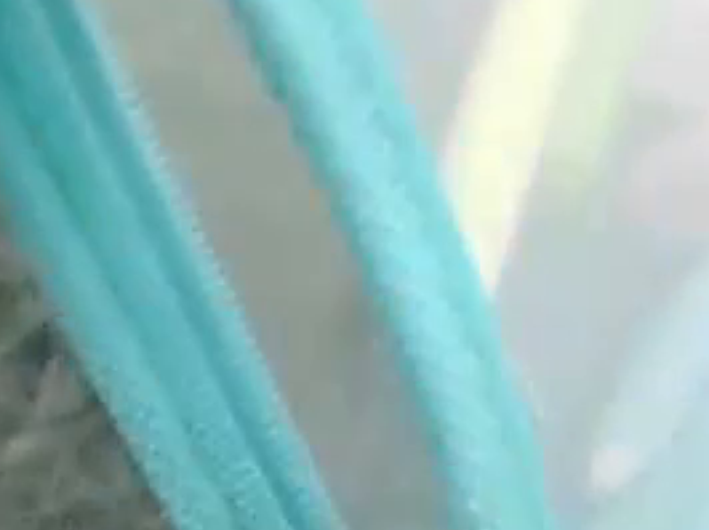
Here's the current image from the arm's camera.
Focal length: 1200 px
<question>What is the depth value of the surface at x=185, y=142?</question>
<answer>I'd say 6.8 in.</answer>
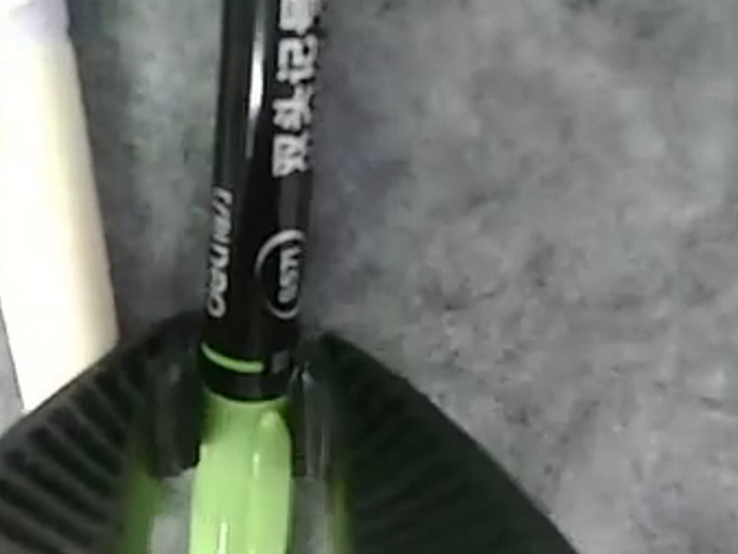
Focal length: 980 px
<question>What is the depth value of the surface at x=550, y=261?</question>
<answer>I'd say 4.5 in.</answer>
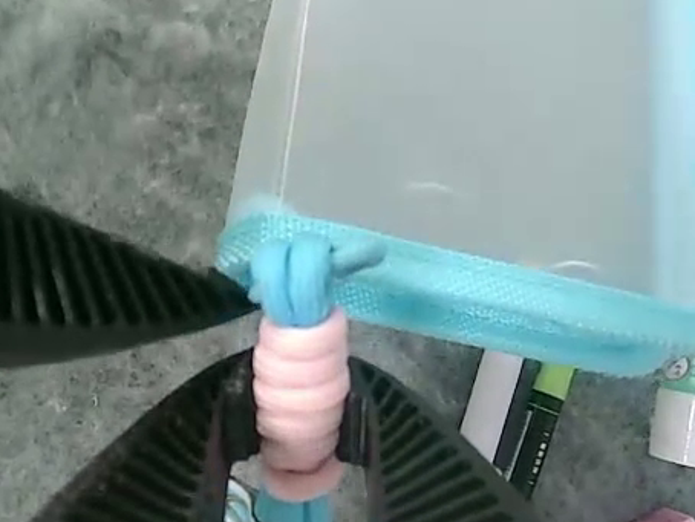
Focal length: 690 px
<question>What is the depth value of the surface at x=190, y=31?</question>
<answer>I'd say 8.5 in.</answer>
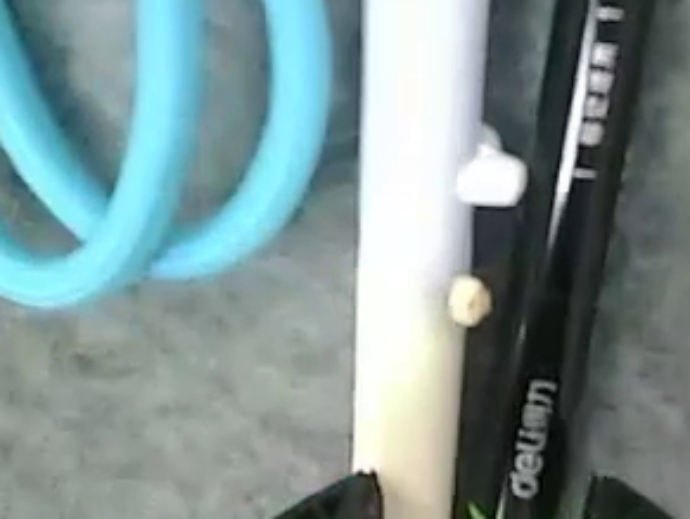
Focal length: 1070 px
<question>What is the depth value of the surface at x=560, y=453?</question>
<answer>I'd say 4.6 in.</answer>
